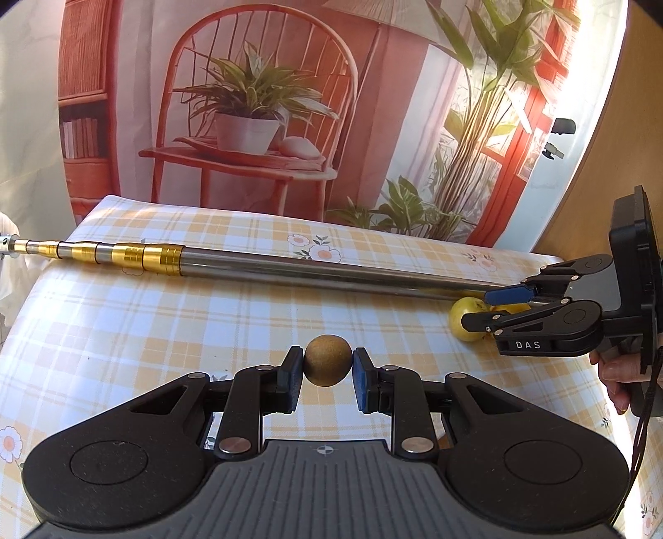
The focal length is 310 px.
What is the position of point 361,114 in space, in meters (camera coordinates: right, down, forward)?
(0.072, -0.332, 0.563)

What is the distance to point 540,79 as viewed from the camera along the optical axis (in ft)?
1.537

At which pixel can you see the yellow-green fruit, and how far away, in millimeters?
[456, 316], 286 millimeters

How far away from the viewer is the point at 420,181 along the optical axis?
2.173ft

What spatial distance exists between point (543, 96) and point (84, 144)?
109.0 centimetres

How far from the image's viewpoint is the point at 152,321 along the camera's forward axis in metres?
0.230

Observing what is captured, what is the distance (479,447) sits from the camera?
0.180 feet

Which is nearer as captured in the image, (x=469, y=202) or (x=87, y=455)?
(x=87, y=455)

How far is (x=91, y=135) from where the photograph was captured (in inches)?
20.05

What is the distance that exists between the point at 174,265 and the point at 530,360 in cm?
39.0

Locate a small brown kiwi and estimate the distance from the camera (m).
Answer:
(326, 361), 0.126 m

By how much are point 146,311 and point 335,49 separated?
0.543 m

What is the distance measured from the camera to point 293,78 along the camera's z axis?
1.657 feet

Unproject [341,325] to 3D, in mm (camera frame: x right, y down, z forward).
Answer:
(14, 42, 278)

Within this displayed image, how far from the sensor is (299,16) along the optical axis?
416 mm

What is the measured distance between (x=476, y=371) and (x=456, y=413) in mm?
227

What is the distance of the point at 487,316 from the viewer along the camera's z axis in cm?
25.1

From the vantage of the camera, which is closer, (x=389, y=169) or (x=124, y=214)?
(x=124, y=214)

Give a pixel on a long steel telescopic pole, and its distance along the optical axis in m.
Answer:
(290, 270), 0.288 m

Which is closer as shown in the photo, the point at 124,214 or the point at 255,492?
the point at 255,492
